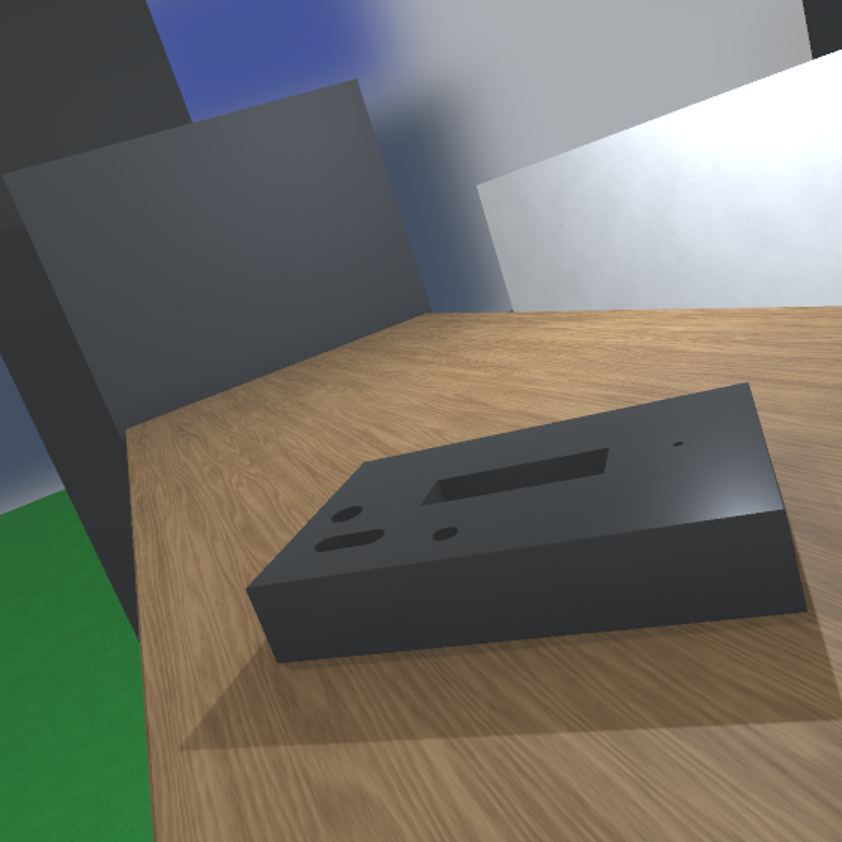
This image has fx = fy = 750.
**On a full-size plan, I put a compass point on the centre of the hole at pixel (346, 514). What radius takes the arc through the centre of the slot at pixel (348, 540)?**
about 1.3 inches

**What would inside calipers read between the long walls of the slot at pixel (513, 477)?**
about 1.1 inches

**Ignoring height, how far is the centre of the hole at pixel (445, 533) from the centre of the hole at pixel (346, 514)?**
about 2.9 inches

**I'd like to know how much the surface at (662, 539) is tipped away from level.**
about 90°

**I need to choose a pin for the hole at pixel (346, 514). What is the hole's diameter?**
about 0.7 inches

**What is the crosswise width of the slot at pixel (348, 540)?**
about 0.5 inches

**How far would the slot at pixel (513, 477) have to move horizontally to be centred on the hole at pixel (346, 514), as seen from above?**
about 3.2 inches

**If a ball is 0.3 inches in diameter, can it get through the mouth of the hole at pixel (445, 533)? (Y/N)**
Y

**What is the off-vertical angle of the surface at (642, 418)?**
about 90°

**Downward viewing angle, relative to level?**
about 14°

